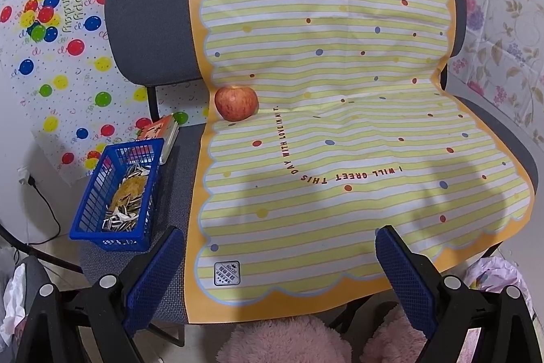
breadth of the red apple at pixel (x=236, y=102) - 0.084m
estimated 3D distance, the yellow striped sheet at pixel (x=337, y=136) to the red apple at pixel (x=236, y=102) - 0.191m
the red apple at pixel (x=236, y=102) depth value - 0.444m
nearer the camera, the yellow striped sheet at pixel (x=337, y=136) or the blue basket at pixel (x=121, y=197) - the blue basket
